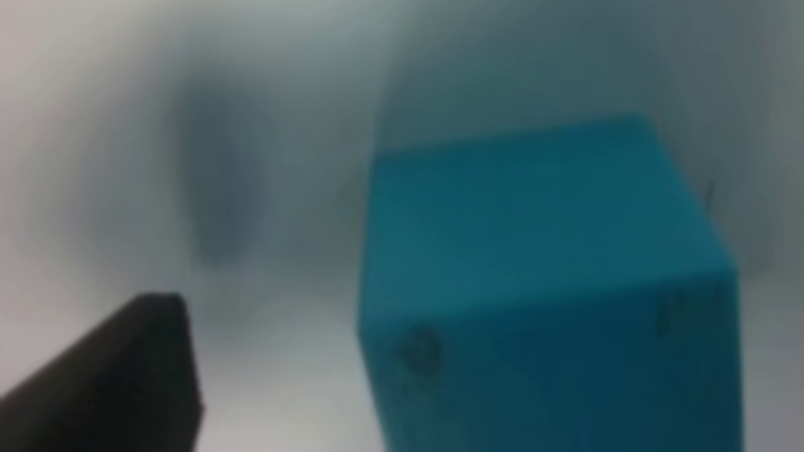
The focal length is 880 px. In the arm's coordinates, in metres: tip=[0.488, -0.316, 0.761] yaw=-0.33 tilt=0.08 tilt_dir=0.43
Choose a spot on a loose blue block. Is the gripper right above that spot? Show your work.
Loose blue block: at (548, 278)
Where the gripper would land: (499, 334)
Offset right in the image ≈ 0.003 m
Offset up in the image ≈ 0.021 m
Image right, in the arm's axes = (cos(yaw), sin(yaw)) = (cos(-0.33), sin(-0.33)) = (0.946, -0.324)
Image up, in the arm's axes = (-sin(yaw), cos(yaw)) = (0.324, 0.946)
Move = offset right × image right + offset up × image up = 0.003 × (0.946, -0.324) + 0.021 × (0.324, 0.946) = (0.010, 0.019) m
Goal = tip + move = (0.488, -0.316) + (0.010, 0.019) = (0.498, -0.297) m
Length of the move = √(0.010² + 0.019²) = 0.021 m
Lined up (within 0.02 m)? 0.021 ≥ 0.02, so no
